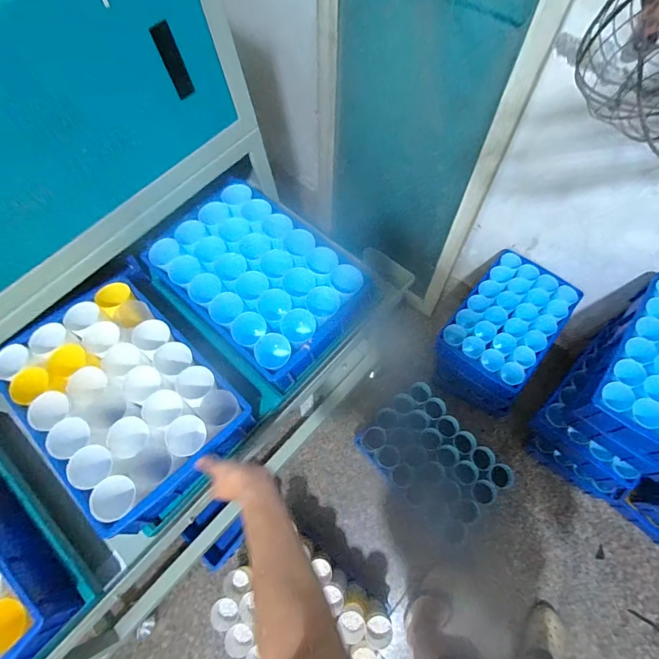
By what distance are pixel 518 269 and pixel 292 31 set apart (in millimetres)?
1039

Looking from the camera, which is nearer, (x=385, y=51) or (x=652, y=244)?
(x=652, y=244)

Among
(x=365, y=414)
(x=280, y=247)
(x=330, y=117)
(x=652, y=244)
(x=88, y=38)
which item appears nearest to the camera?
(x=88, y=38)

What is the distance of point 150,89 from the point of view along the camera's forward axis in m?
0.666

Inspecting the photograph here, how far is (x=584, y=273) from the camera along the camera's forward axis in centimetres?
102.2

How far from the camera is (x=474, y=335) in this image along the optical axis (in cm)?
107.4

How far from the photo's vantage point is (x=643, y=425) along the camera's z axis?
2.420 feet

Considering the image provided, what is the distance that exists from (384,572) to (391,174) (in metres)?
1.203

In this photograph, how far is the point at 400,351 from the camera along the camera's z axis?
1.369 metres

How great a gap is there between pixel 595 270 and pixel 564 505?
730mm

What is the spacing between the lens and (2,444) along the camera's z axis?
759 mm

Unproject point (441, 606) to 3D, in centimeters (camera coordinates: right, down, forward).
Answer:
(30.2, 74.9, 98.4)

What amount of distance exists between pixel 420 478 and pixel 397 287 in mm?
668

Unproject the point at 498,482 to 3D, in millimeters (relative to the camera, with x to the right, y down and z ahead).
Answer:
(468, 425, 1012)

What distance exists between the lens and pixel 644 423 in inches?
29.14

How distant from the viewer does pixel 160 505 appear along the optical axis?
2.085ft

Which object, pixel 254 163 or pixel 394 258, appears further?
pixel 394 258

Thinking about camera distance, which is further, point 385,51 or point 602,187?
point 385,51

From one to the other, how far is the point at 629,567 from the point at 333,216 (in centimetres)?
146.1

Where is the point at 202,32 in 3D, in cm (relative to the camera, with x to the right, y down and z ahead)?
(-20.6, -48.6, 65.7)

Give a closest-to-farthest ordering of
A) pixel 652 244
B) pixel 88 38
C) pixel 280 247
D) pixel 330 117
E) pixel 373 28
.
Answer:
pixel 88 38, pixel 280 247, pixel 652 244, pixel 373 28, pixel 330 117

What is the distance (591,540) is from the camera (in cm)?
110.1

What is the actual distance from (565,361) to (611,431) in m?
0.482
